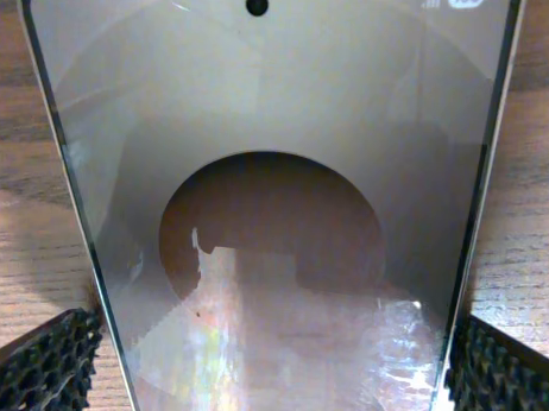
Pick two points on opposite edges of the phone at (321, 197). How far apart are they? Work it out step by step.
Actual size ≈ 8.6 cm
Endpoints: (71, 197), (483, 197)
Size in the image = 483 - 71 = 412 px
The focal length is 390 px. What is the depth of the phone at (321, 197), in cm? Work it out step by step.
Depth = focal length · actual size / size in the image = 390 · 8.6 / 412 = 8.1 cm
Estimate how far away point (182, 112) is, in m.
0.072
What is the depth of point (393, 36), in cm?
6.5
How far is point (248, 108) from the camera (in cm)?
7.1
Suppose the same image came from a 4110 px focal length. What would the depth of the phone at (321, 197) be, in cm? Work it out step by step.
Depth = focal length · actual size / size in the image = 4110 · 8.6 / 412 = 85.8 cm
